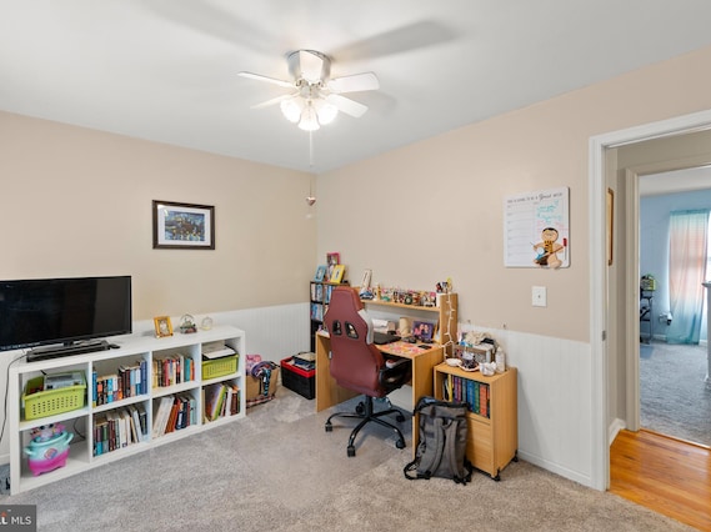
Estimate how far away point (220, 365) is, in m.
2.986
